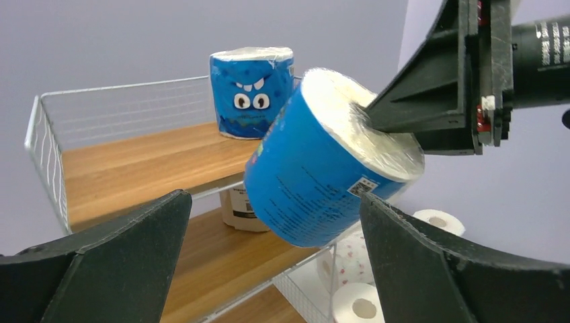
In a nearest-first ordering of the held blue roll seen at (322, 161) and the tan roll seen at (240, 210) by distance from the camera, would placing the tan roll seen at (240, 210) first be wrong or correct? wrong
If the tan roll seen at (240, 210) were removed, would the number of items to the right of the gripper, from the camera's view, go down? no
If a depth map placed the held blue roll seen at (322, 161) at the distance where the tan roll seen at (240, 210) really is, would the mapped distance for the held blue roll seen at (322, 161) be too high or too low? too high
